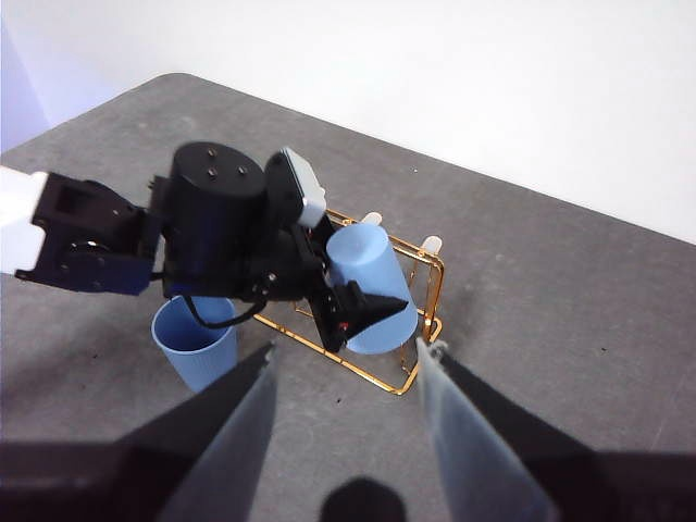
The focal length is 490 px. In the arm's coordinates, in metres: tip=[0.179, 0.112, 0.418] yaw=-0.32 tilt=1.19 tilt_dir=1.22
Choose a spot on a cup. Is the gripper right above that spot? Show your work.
Cup: at (201, 353)
Going straight down, the gripper lands: below the picture
Offset right in the picture: about -0.131 m
Offset up in the picture: about 0.214 m
Picture right, in the arm's axes = (cos(yaw), sin(yaw)) = (cos(-0.32), sin(-0.32)) = (0.949, -0.315)
Picture up, in the arm's axes = (-sin(yaw), cos(yaw)) = (0.315, 0.949)
Move = offset right * picture right + offset up * picture up = -0.131 * (0.949, -0.315) + 0.214 * (0.315, 0.949) = (-0.057, 0.244) m
Goal = tip + move = (0.179, 0.112) + (-0.057, 0.244) = (0.122, 0.356) m
Length of the move = sqrt((-0.057)^2 + 0.244^2) = 0.251 m
Lined up (within 0.02 m)? 0.251 >= 0.02, so no
